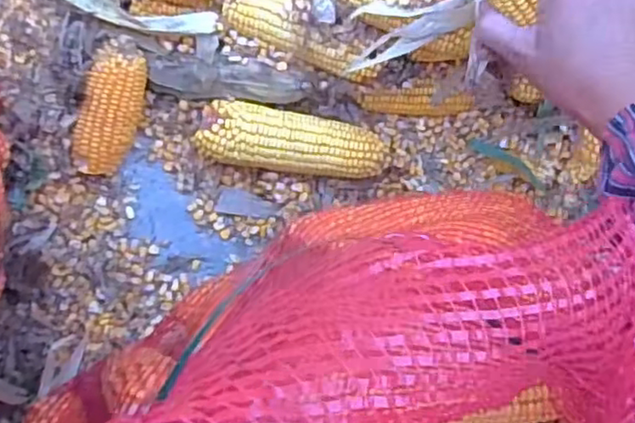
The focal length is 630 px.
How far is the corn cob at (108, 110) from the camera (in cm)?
57.3
